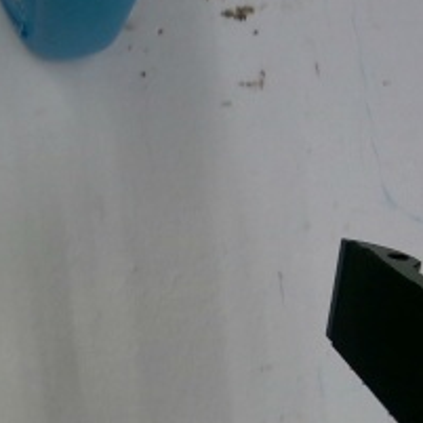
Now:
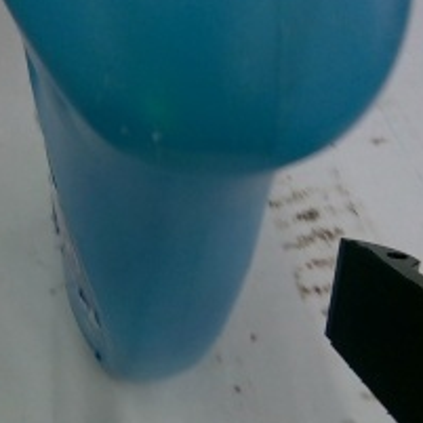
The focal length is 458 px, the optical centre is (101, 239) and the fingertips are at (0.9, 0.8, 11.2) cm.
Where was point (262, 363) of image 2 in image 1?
[165, 53]
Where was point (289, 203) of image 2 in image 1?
out of view
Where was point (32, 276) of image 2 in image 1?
out of view
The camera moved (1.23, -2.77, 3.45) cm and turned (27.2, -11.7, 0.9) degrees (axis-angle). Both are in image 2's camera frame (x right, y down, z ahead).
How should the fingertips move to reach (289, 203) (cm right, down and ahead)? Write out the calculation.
In image 1: out of view, so can't triangulate
Depth ≈ 20.9 cm
Right of the camera = (x − centre x) × depth / focal length = (289 − 101) × 20.9 / 458 = 8.6 cm
Down from the camera = (y − centre y) × depth / focal length = (203 − 239) × 20.9 / 458 = -1.6 cm
From the fingertips = (right, down, depth) − fingertips = (8.6, -1.6, 20.9) − (0.9, 0.8, 11.2) = (7.7, -2.4, 9.7) cm
Between the fingers? no
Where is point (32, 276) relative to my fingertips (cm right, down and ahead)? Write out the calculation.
In image 1: out of view, so can't triangulate
Depth ≈ 19.6 cm
Right of the camera = (x − centre x) × depth / focal length = (32 − 101) × 19.6 / 458 = -3.0 cm
Down from the camera = (y − centre y) × depth / focal length = (276 − 239) × 19.6 / 458 = 1.6 cm
From the fingertips = (right, down, depth) − fingertips = (-3.0, 1.6, 19.6) − (0.9, 0.8, 11.2) = (-3.9, 0.8, 8.4) cm
Between the fingers? no
